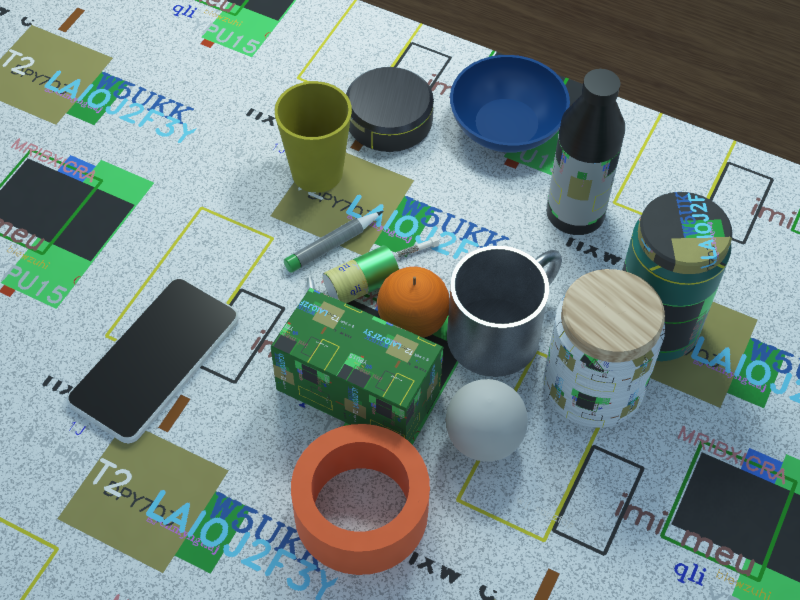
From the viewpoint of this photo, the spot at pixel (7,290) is 1.166 m away.
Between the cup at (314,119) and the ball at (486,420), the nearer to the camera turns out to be the ball.
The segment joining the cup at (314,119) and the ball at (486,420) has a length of 0.356 m.
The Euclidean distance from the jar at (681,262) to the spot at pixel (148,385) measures 0.452 m.
